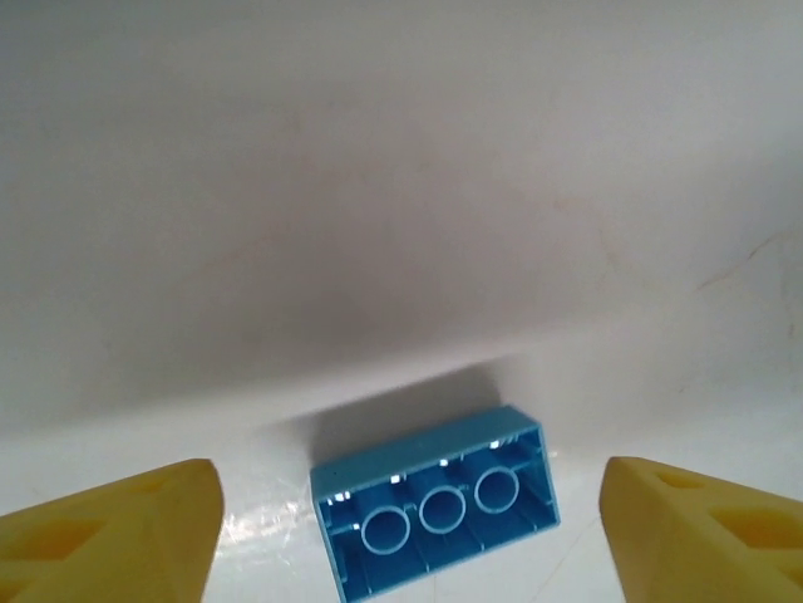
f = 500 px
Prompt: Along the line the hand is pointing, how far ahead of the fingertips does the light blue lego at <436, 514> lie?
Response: 0.026 m

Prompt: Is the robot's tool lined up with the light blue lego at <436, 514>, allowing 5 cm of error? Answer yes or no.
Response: Yes

